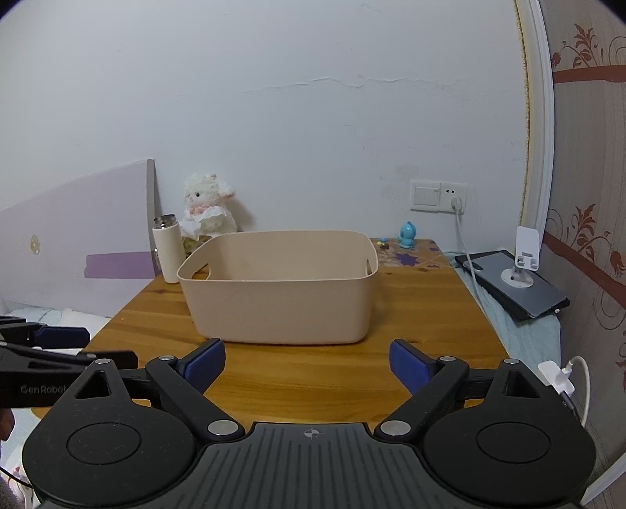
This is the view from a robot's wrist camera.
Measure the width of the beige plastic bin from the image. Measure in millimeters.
268

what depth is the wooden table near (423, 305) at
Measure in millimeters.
512

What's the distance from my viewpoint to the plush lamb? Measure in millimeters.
739

